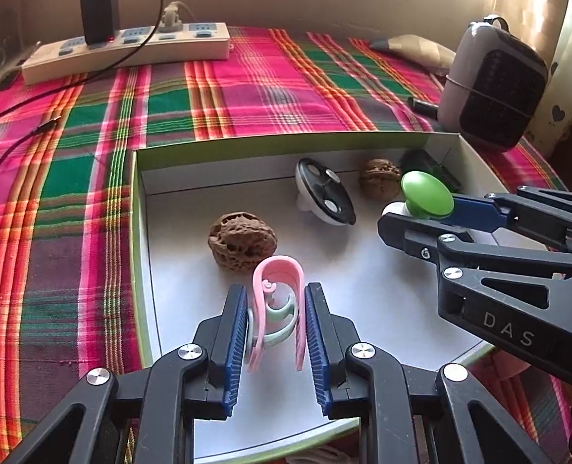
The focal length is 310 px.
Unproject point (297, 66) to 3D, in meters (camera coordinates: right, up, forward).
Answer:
(0.015, 0.190, 0.315)

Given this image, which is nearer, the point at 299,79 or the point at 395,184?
the point at 395,184

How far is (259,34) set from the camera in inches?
14.47

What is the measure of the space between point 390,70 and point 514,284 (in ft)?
1.278

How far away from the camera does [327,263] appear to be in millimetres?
162

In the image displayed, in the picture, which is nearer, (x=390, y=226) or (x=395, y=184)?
(x=390, y=226)

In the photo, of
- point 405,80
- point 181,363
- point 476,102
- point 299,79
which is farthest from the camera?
point 405,80

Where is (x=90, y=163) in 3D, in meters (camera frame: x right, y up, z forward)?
(-0.133, 0.045, 0.174)

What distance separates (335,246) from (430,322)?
0.070 m

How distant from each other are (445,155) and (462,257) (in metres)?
0.159

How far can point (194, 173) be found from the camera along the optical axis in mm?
165

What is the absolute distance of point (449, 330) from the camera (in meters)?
0.149

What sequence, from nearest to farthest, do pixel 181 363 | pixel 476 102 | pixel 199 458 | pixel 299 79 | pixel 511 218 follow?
pixel 181 363, pixel 199 458, pixel 511 218, pixel 476 102, pixel 299 79

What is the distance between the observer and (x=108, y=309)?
124 mm

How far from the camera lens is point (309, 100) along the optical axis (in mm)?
263

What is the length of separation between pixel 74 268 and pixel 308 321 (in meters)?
0.122

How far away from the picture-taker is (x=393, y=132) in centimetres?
19.1

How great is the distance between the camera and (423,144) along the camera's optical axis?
0.210 meters

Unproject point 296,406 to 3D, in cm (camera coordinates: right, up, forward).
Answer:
(0.5, -7.5, 11.6)

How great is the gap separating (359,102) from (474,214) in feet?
0.589

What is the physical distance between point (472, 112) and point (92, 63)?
15.82 inches

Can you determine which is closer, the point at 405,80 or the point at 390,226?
the point at 390,226

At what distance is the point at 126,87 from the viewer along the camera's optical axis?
0.238 m
